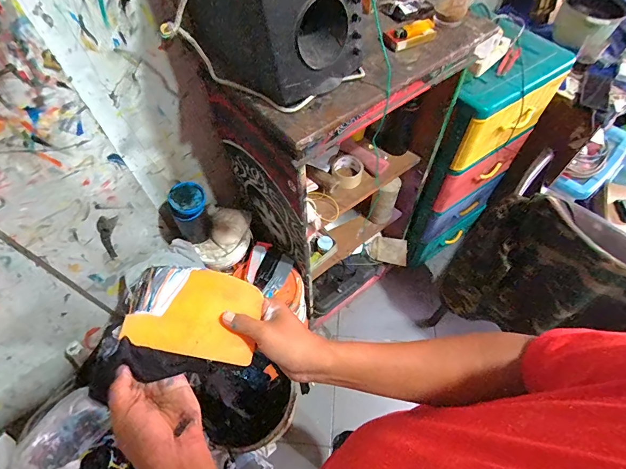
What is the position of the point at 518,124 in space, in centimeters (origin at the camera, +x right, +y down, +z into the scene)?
(59.8, -31.9, 103.6)

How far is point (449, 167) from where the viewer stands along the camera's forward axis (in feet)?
3.62

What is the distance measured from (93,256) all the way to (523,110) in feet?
4.11

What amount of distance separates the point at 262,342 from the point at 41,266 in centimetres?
83.0

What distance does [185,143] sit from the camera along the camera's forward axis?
941mm

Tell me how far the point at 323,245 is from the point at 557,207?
2.157 feet

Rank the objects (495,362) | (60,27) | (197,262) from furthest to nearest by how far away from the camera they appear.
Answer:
1. (197,262)
2. (60,27)
3. (495,362)

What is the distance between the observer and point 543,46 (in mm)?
985

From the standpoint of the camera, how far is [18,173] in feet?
2.32

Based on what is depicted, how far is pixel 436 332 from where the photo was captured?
148.6cm

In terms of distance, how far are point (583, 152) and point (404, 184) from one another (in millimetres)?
789

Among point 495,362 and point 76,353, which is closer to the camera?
point 495,362

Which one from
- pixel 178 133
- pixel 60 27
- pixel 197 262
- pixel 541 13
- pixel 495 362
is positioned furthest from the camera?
pixel 541 13

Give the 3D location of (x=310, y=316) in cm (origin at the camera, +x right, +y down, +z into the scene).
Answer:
(-1.0, 32.6, 139.9)

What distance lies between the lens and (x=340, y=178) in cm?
99.9

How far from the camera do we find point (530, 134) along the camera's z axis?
117.0cm

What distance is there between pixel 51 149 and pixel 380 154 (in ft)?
2.76

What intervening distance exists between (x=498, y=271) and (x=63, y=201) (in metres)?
1.14

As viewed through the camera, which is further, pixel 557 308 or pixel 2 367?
pixel 2 367

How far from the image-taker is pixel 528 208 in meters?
0.85

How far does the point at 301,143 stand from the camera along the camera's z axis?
1.897 feet

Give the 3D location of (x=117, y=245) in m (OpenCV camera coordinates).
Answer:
(-0.542, 0.031, 0.978)
